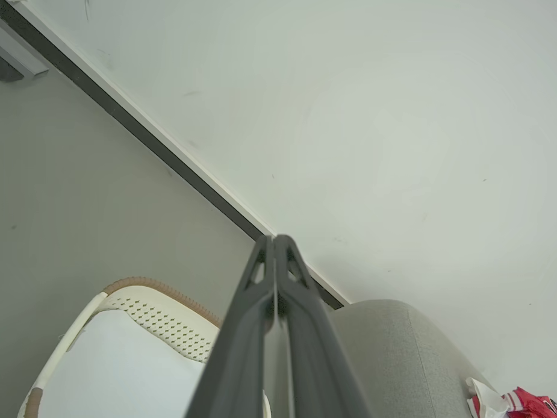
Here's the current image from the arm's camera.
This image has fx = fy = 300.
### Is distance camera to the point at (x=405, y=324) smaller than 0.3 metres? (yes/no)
No.

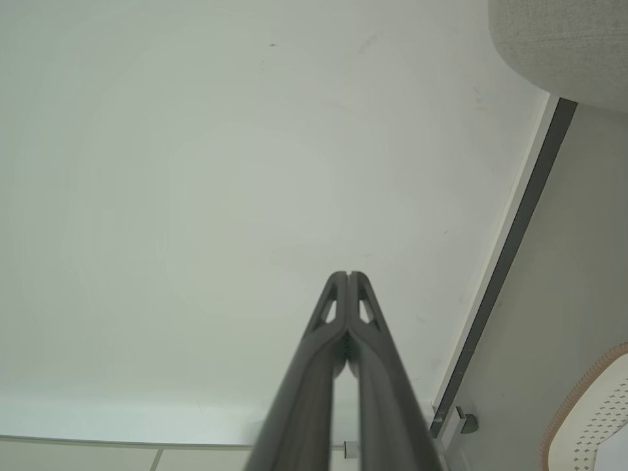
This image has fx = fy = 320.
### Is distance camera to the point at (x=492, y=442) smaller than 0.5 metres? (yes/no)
No.

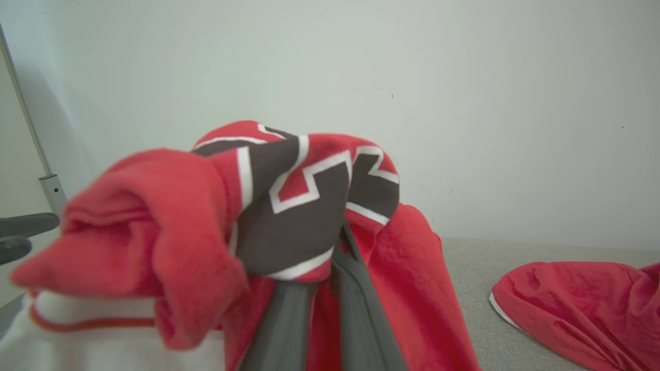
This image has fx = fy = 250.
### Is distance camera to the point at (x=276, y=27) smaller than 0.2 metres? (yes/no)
No.

